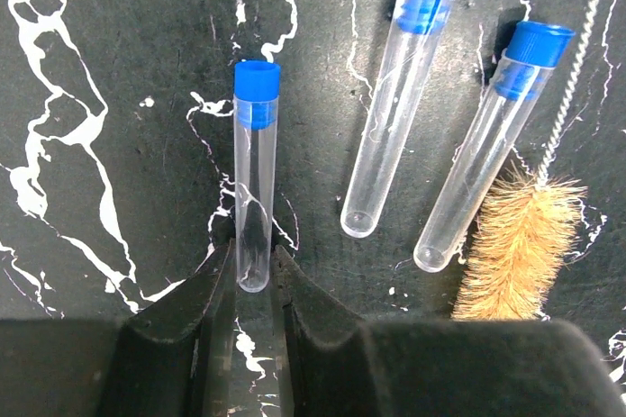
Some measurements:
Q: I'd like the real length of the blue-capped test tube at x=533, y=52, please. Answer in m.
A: about 0.083 meters
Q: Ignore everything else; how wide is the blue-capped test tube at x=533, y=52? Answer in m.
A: about 0.013 meters
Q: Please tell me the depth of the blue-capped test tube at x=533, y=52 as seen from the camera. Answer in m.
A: about 0.099 meters
